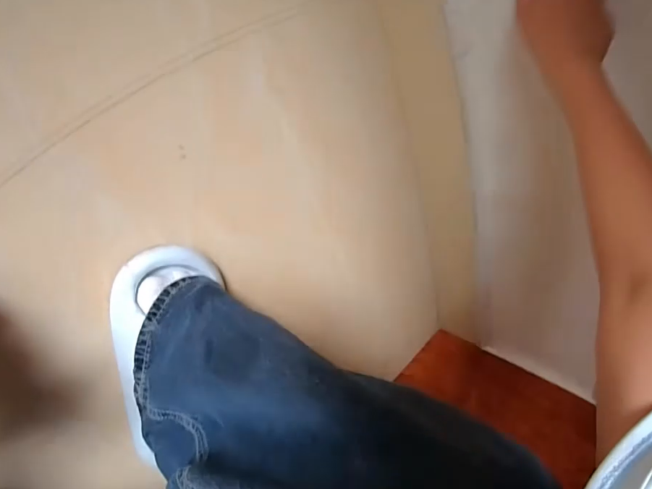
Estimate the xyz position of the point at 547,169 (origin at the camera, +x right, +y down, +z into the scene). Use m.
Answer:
(0.280, -0.106, 0.514)

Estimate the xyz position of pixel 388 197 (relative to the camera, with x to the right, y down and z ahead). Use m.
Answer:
(0.087, -0.066, 0.616)

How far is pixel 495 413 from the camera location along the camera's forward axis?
27.21 inches

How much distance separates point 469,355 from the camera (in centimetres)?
79.9

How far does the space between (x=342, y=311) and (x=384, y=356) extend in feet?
0.591

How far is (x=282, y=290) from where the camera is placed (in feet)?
1.782

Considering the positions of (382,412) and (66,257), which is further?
(66,257)

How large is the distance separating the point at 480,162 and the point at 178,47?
1.288ft

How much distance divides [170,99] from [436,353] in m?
0.664

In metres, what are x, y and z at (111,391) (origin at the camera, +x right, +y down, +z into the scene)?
(-0.215, 0.139, 0.386)

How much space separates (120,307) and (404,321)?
51.6 centimetres

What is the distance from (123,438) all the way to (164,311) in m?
0.171

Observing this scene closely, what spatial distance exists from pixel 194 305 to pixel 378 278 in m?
0.388

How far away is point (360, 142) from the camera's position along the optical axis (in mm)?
546

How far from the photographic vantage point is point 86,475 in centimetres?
37.7

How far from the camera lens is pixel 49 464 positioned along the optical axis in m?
0.352

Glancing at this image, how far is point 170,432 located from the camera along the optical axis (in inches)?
13.34

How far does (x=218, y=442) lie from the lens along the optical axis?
0.888 ft

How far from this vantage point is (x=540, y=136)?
0.493m
